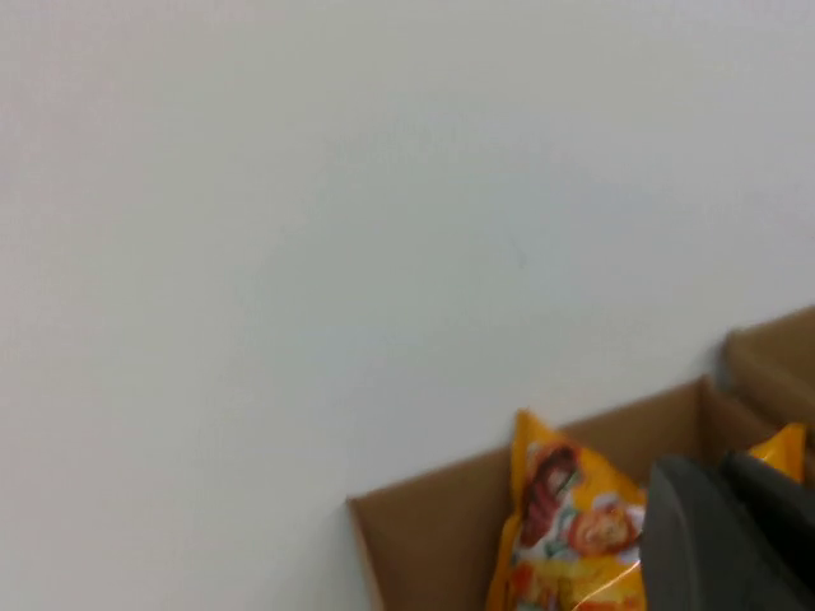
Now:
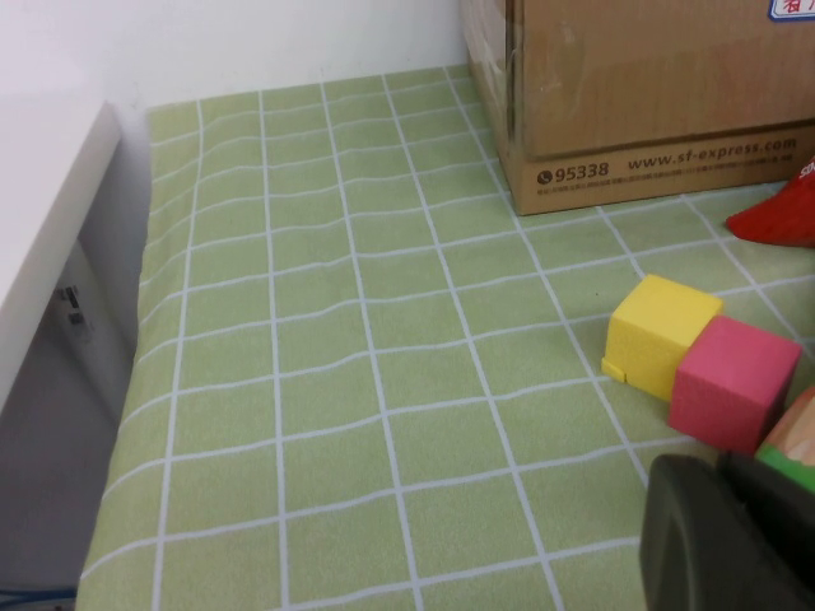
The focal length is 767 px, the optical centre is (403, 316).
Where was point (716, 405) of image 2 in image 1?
out of view
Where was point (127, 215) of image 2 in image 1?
out of view
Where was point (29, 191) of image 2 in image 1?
out of view
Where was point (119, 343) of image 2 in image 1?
out of view
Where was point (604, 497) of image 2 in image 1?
out of view
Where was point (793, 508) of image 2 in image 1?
on the gripper
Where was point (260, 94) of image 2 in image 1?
out of view
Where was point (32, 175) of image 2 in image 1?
out of view
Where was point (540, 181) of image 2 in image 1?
out of view
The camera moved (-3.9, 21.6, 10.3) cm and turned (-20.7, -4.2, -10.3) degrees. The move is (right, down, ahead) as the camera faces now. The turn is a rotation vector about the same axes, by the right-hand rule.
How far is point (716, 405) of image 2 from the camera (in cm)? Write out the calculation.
In image 1: out of view, so can't triangulate
Depth ≈ 30.4 cm
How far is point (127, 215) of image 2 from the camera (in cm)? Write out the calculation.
In image 1: out of view, so can't triangulate
Depth ≈ 69.8 cm
